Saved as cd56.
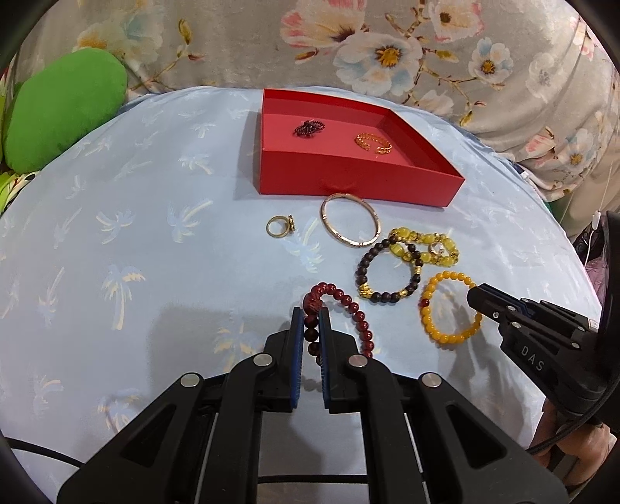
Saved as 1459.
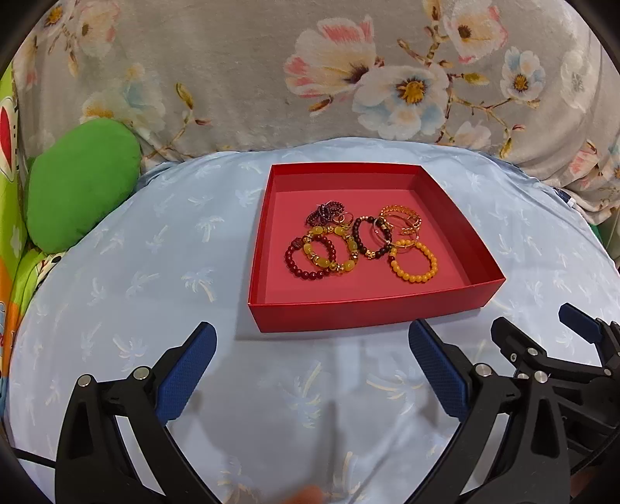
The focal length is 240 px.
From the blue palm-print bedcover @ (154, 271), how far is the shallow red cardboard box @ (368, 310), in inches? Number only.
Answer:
9.8
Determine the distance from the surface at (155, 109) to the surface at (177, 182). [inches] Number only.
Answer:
8.3
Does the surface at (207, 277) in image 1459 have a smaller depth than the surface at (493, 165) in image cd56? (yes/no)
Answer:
yes
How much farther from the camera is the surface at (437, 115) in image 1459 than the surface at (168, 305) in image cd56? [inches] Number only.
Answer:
11.1
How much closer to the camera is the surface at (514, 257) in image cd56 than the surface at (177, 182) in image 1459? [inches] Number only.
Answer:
5.1
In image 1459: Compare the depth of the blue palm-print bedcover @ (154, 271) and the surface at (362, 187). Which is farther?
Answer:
surface at (362, 187)
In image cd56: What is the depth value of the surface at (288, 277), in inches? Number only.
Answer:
6.8
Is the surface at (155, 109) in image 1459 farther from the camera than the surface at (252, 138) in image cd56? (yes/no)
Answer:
yes
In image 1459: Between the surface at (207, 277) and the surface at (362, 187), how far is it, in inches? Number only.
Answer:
10.4
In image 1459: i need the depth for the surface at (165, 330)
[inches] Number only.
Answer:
7.8
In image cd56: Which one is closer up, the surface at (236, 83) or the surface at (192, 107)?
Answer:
surface at (192, 107)
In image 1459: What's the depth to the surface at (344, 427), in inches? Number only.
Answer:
5.7
